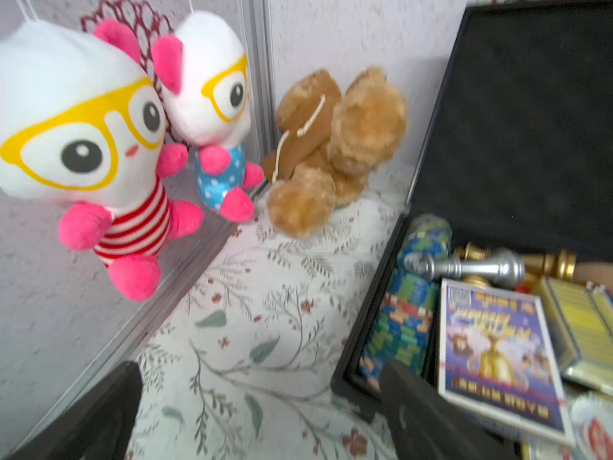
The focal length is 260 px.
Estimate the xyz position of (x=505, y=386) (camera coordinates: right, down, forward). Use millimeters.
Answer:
(114, 85, 170)

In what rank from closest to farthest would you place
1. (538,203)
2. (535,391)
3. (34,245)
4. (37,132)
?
(37,132) < (535,391) < (34,245) < (538,203)

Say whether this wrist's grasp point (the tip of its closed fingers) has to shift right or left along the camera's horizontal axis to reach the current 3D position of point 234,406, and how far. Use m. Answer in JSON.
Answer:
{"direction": "left", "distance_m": 0.041}

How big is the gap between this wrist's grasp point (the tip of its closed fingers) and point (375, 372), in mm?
122

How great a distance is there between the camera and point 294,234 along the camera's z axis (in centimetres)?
26.7

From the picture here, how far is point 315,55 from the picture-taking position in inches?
16.29

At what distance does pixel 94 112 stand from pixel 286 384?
0.735 feet

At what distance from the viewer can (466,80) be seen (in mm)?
298

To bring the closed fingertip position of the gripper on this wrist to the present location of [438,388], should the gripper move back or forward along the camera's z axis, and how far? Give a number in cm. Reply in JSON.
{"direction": "forward", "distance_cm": 8.0}

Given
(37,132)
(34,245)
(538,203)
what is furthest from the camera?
(538,203)

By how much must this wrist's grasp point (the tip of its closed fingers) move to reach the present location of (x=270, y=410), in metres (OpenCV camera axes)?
(-0.014, 0.077, 0.098)

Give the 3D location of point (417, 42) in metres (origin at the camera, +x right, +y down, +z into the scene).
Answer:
(0.146, -0.238, 0.374)

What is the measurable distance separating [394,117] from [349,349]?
175 mm

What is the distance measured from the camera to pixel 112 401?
68 mm

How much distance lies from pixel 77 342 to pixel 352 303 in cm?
28.1

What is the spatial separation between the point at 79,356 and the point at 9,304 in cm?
8.4

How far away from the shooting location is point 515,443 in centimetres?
17.3

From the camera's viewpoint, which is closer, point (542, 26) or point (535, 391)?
point (535, 391)

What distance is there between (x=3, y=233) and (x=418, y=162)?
0.39 meters

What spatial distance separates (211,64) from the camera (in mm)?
200

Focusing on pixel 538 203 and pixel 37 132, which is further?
pixel 538 203

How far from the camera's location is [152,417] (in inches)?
7.30

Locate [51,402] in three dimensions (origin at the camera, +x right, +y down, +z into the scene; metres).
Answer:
(-0.250, 0.160, 0.218)

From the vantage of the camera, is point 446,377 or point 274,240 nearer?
point 446,377

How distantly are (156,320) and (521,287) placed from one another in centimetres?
32.4

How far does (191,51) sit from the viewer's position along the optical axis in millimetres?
194

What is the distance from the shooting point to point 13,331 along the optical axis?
0.616 feet
